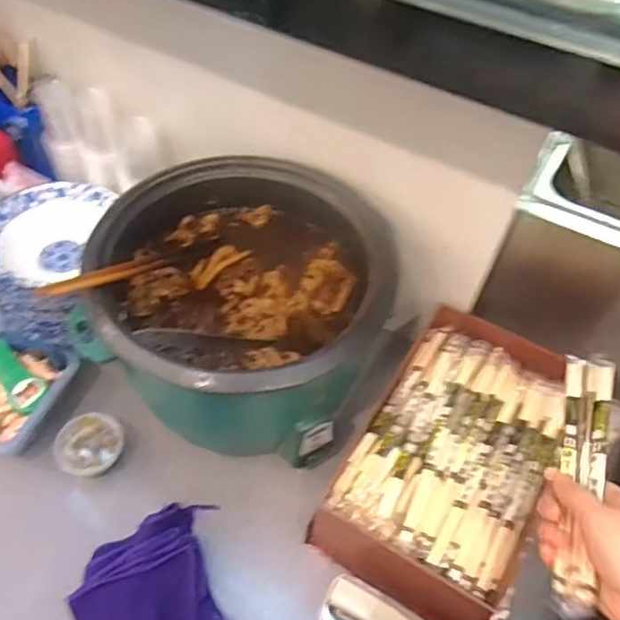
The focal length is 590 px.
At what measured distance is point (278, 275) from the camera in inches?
24.58

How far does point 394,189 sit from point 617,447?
0.39 metres

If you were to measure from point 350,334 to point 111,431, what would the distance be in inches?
11.46

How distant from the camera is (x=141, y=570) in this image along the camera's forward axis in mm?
551

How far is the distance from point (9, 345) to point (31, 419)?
95mm

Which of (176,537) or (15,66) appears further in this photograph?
(15,66)

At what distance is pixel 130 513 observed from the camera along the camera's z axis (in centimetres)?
64.1

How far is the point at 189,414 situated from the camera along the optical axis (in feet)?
1.90

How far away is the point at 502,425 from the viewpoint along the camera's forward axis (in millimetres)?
623

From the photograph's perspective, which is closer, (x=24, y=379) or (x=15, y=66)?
(x=24, y=379)

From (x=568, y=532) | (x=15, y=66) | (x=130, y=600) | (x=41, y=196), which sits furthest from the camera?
(x=15, y=66)

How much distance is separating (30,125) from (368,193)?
47.1 cm

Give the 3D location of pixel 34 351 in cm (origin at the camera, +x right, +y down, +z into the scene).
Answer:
(-31.6, 4.8, 65.6)

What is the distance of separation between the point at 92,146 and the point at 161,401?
0.38 m

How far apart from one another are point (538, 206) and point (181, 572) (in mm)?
527

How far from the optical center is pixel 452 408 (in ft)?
2.02

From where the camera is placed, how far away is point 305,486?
63.7cm

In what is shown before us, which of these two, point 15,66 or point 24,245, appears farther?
point 15,66

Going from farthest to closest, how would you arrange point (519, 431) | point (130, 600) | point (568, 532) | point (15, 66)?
1. point (15, 66)
2. point (519, 431)
3. point (130, 600)
4. point (568, 532)

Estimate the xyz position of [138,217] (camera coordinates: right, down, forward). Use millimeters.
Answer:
(-171, -91, 581)

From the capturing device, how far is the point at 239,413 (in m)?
0.56

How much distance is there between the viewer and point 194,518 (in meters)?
0.60

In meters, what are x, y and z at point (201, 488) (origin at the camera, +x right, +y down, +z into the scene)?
(-0.120, 0.196, 0.632)
